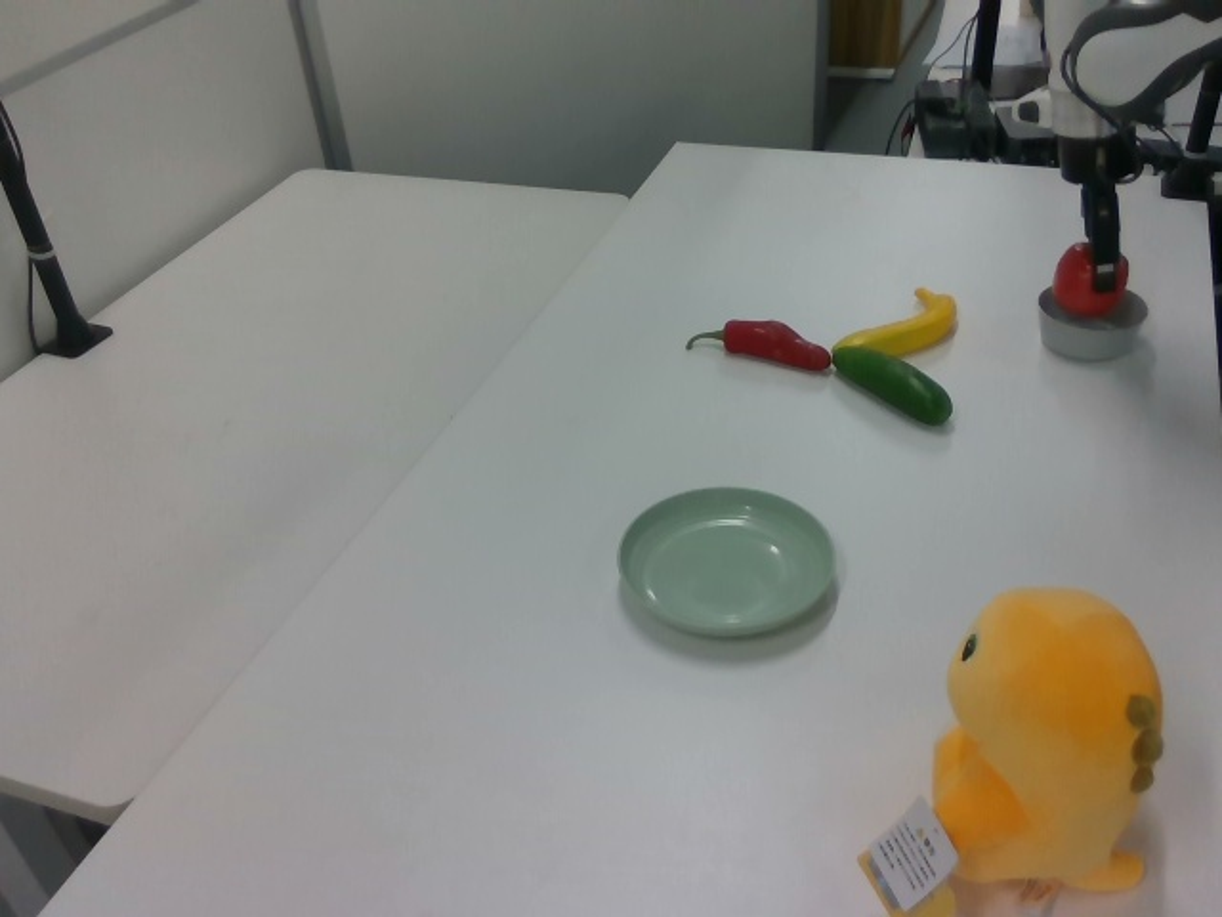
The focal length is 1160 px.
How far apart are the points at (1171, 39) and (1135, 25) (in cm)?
3.4
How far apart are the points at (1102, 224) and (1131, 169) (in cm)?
6.6
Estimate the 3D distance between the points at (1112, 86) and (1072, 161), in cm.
18.3
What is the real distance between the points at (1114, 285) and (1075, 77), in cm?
28.1
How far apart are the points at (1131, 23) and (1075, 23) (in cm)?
12.1
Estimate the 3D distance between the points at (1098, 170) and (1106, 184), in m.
0.02
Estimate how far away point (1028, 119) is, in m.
1.24
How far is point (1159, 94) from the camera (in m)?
1.02
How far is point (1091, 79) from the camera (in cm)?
104.5
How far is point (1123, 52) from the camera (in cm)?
101.5
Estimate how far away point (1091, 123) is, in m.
1.17
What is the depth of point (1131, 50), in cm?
101.0
